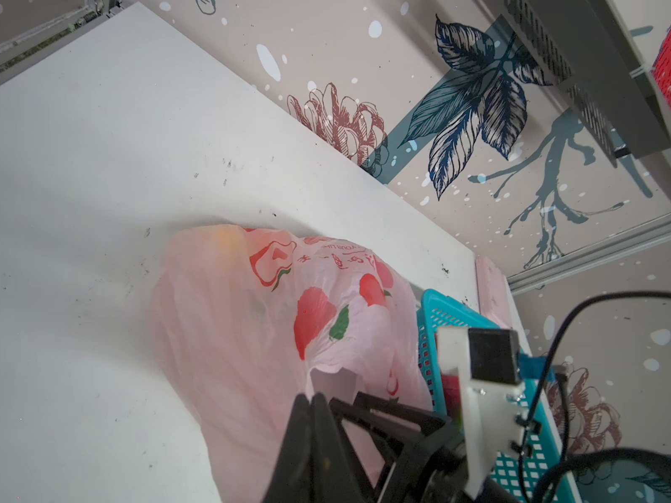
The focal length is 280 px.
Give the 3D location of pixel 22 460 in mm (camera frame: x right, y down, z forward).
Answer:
(-219, 137, 179)

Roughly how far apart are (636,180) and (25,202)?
3.480ft

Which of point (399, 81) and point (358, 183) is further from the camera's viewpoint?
point (358, 183)

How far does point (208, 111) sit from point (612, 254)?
40.11 inches

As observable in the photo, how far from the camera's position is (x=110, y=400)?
22.2 cm

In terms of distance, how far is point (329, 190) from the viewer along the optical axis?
55.3cm

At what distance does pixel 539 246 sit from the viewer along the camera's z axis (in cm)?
87.2

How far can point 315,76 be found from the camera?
54.5 cm

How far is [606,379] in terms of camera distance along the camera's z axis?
2.409ft

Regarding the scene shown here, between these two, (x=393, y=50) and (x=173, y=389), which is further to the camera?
(x=393, y=50)

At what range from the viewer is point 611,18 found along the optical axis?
428 millimetres

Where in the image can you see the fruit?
(227, 243)

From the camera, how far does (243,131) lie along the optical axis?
468 millimetres

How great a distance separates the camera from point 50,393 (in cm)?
20.1

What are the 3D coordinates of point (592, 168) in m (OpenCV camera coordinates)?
(0.561, -0.172, 0.682)

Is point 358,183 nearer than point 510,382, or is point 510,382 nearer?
point 510,382

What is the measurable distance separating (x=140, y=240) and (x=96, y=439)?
0.565ft

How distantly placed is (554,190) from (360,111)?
0.507 m
